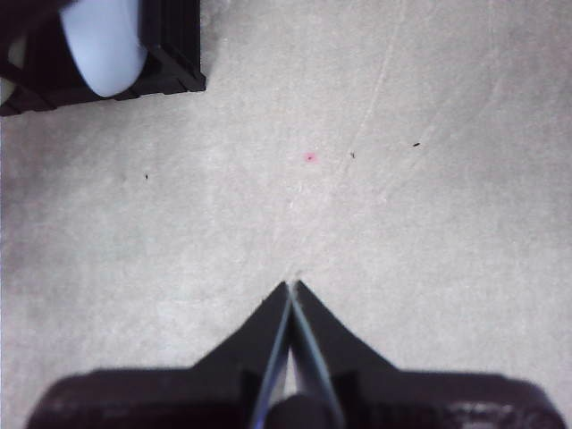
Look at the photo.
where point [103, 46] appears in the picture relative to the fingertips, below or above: above
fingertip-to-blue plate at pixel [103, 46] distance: 227 millimetres
